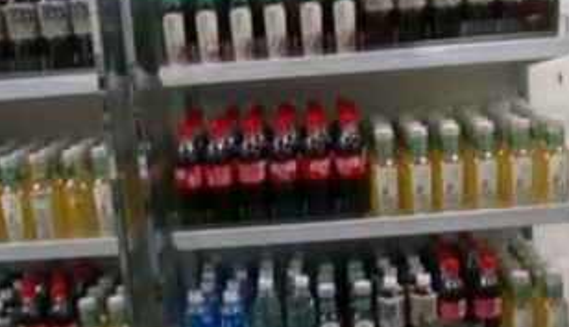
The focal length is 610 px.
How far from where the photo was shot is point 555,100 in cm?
150.6

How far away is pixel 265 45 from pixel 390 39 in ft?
0.891

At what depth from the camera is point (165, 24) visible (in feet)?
4.338

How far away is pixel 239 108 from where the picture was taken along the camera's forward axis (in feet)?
5.207

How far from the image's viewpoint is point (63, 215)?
1.372m

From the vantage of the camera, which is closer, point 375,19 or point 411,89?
point 375,19

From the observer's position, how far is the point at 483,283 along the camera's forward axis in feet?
4.312

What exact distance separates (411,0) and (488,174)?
1.322 ft

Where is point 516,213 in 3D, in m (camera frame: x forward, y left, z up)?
(1.285, -0.491, -0.106)

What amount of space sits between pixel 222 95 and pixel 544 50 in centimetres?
76.0

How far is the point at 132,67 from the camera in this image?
48.06 inches

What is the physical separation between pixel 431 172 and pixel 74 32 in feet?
2.744

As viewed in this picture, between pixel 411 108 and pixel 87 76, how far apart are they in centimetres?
80.2

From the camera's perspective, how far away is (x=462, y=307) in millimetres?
1325

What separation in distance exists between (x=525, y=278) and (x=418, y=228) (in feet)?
0.855

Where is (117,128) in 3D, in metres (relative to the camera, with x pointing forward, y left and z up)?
(1.228, 0.333, 0.069)

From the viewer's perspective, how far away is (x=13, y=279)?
1586 mm

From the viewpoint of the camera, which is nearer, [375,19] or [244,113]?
[375,19]

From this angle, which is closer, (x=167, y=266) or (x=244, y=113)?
(x=167, y=266)

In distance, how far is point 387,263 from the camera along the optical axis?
1.460 metres

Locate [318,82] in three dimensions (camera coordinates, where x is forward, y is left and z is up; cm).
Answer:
(157.8, -8.7, 20.6)
